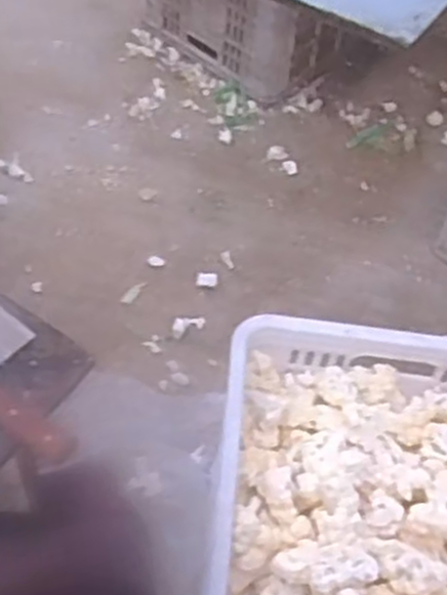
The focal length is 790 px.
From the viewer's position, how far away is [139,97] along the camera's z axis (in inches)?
58.35

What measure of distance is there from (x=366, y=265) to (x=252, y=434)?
0.544m

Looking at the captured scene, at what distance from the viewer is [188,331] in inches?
45.47

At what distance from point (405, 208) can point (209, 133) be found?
0.376 metres

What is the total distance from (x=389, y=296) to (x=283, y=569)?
62.7 cm

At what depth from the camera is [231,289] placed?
1203mm

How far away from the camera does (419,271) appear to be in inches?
49.73

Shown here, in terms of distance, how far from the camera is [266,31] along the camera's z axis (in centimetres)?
141.9

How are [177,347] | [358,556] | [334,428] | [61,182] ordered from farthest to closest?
[61,182] > [177,347] > [334,428] > [358,556]

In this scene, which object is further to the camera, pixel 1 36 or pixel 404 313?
pixel 1 36

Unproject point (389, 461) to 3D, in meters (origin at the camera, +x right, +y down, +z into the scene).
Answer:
(0.165, 0.163, 0.791)

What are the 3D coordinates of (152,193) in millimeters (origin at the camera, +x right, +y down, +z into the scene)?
(-120, -176, 1320)

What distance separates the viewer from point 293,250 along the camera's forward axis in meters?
1.272

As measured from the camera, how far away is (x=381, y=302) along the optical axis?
4.004 feet

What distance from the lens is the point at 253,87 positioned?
4.862ft

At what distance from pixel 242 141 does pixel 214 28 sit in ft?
0.779

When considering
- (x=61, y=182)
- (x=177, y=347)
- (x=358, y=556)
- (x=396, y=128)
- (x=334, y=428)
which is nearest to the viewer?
(x=358, y=556)

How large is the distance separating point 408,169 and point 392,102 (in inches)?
6.55

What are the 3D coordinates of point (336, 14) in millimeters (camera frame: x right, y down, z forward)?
(175, -437, 1204)

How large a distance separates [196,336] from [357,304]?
0.844 feet

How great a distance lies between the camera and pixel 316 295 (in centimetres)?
121.7

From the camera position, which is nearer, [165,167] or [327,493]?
[327,493]
